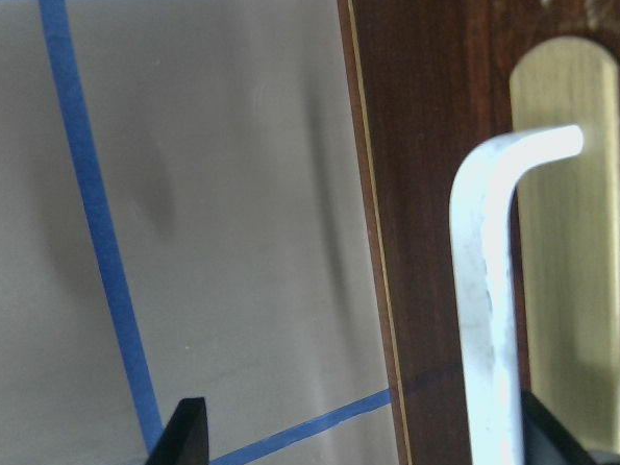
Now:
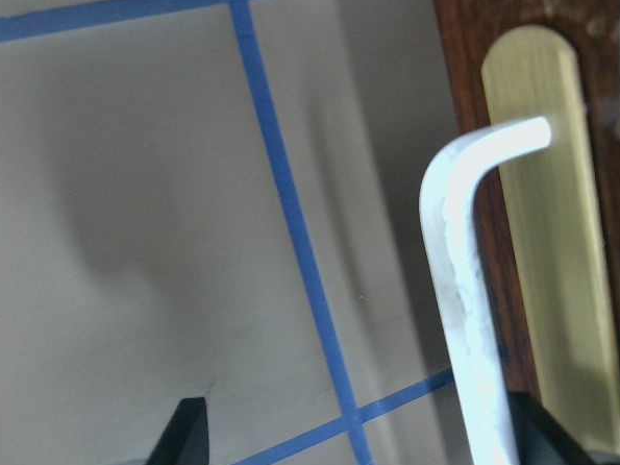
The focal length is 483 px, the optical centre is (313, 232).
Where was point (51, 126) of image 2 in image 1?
out of view
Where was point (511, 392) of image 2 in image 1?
on the gripper
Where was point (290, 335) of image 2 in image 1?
[93, 388]
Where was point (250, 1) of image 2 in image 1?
[67, 0]
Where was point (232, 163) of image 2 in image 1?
[30, 184]
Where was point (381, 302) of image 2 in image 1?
[212, 355]
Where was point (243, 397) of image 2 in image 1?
[26, 460]
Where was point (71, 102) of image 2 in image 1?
out of view
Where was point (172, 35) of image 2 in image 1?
out of view
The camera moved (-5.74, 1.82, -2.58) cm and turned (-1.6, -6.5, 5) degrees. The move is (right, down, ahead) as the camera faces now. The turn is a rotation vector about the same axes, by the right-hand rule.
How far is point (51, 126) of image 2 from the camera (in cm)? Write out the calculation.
In image 1: out of view, so can't triangulate
Depth ≈ 21.6 cm
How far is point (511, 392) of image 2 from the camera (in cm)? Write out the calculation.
In image 1: it moves with the camera, so can't triangulate
Depth ≈ 14.1 cm
